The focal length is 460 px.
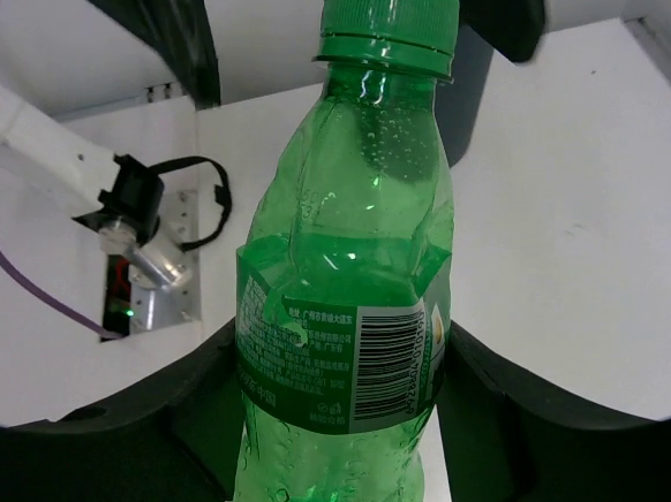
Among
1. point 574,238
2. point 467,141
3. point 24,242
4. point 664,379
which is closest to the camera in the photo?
point 664,379

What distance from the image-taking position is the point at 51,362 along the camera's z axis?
554mm

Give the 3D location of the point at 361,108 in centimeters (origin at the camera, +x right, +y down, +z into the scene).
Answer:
(0.6, -3.1, 9.9)

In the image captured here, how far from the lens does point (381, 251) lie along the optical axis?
0.318 ft

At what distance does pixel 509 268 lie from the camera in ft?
1.74

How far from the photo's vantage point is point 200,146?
0.69 metres

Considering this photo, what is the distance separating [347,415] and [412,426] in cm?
2.1

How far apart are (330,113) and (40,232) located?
69.3cm

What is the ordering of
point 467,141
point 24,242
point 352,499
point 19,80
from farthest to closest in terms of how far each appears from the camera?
1. point 19,80
2. point 24,242
3. point 467,141
4. point 352,499

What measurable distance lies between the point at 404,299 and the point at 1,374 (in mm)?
640

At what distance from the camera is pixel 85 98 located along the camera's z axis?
31.06 inches

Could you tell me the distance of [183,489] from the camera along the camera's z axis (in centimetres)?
8.3

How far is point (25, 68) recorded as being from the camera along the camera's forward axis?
728 millimetres

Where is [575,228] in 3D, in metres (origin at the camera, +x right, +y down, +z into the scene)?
(0.294, -0.027, 0.543)

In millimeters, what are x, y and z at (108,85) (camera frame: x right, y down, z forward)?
(-380, -277, 774)

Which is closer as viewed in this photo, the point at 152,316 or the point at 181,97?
the point at 152,316

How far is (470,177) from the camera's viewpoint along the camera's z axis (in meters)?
0.60

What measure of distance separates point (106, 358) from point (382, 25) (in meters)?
0.56

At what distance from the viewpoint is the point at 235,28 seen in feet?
2.38

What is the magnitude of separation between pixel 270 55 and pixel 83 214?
45.9 centimetres

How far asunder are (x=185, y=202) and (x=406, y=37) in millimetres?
589

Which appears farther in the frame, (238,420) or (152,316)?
(152,316)

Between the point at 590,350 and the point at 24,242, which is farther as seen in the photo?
the point at 24,242
